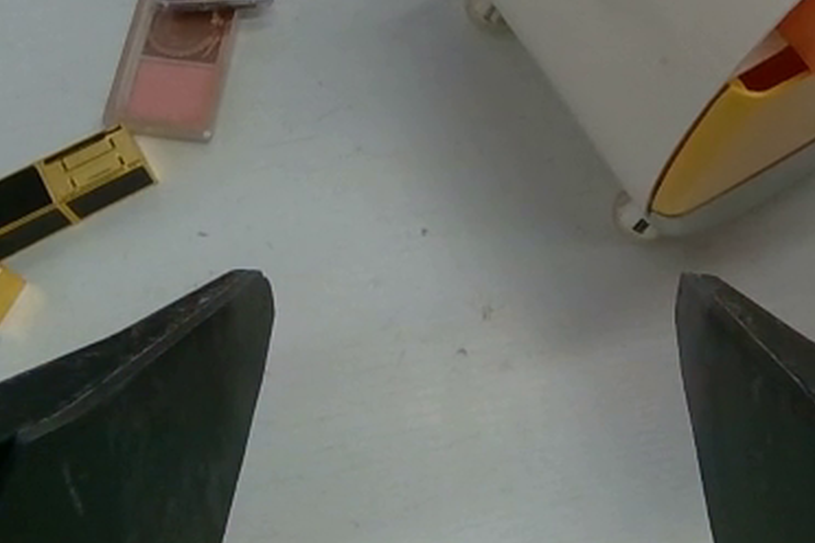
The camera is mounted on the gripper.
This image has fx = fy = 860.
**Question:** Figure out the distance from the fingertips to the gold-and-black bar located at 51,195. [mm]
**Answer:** 265 millimeters

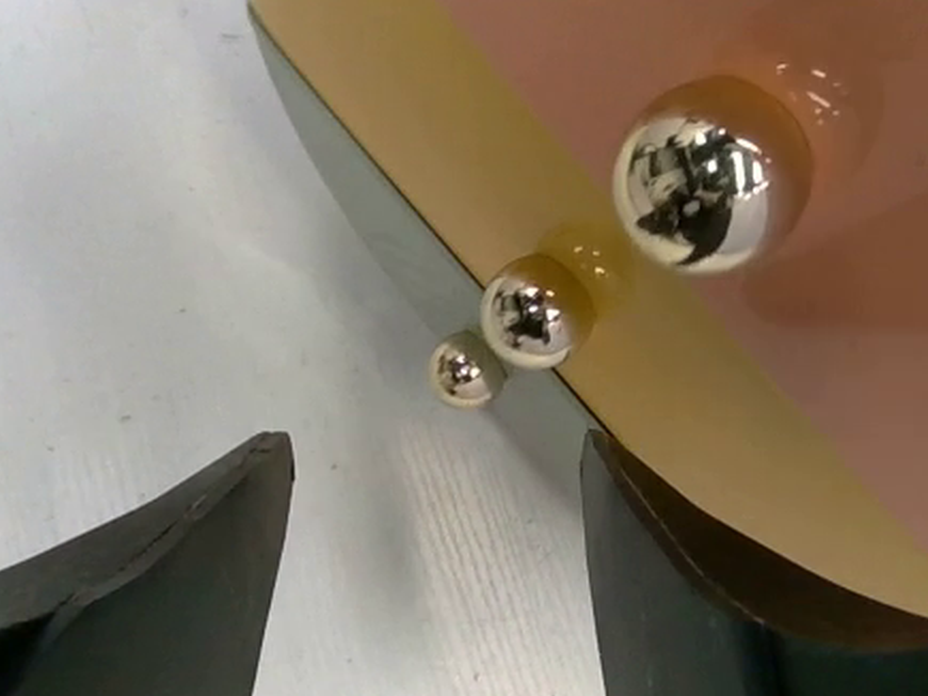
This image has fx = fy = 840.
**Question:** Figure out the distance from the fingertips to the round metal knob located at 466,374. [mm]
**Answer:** 86 millimeters

